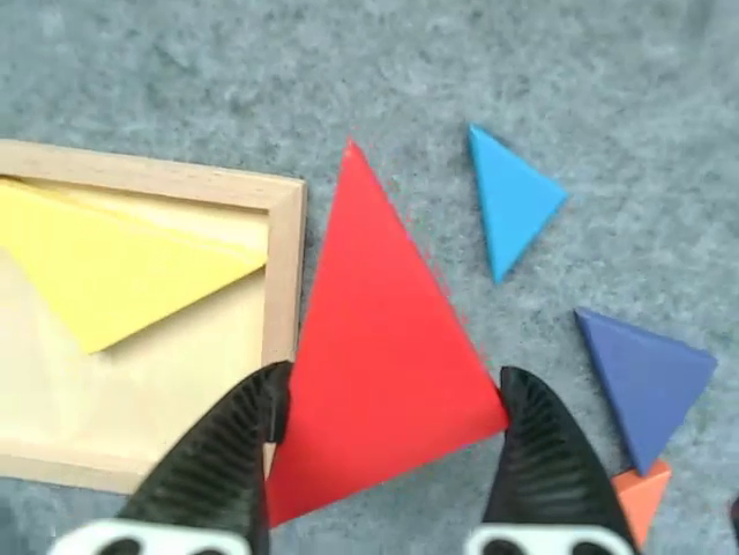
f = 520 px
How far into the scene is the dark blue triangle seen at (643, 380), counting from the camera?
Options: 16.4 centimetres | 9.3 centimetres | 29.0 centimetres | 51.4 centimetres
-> 16.4 centimetres
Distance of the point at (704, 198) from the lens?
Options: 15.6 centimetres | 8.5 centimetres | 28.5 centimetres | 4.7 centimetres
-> 15.6 centimetres
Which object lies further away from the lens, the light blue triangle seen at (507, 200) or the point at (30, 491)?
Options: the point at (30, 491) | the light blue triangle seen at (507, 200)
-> the point at (30, 491)
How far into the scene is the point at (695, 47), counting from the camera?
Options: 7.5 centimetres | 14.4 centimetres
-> 14.4 centimetres
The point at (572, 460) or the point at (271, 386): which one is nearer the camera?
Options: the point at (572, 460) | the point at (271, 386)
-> the point at (572, 460)
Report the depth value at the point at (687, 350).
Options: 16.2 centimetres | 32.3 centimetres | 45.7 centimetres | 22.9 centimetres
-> 16.2 centimetres
